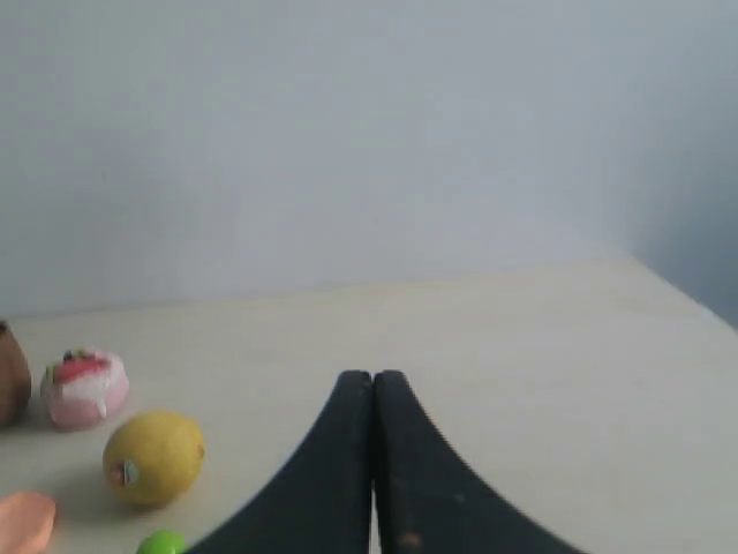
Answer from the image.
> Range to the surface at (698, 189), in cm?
~72.4 centimeters
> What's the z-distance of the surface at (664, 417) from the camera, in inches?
~18.2 inches
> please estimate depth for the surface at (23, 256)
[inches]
~26.0 inches
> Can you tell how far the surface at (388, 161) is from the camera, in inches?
~26.1 inches
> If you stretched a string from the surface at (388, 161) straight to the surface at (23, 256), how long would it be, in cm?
~43.4 centimeters
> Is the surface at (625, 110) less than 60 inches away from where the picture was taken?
yes
